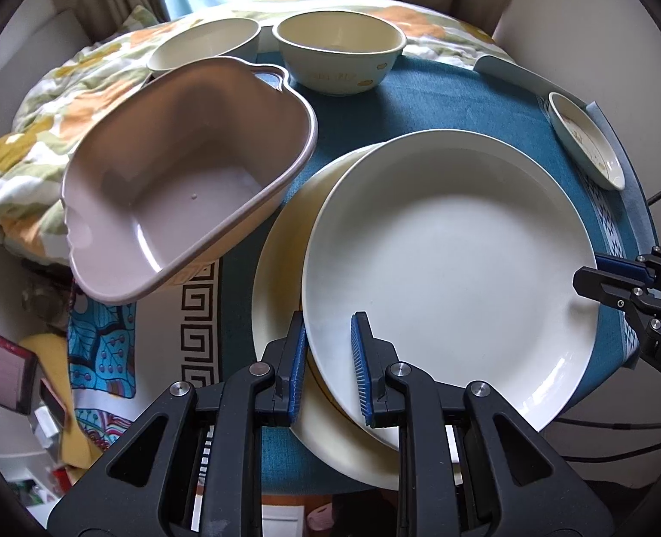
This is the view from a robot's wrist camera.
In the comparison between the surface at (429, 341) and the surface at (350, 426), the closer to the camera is the surface at (350, 426).
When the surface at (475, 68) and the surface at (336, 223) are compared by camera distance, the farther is the surface at (475, 68).
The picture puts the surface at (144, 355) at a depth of 130 mm.
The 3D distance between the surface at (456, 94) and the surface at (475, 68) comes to 88 mm.
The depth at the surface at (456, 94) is 217 mm.
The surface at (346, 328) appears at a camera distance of 115 mm.
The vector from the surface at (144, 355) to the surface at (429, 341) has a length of 168 mm.
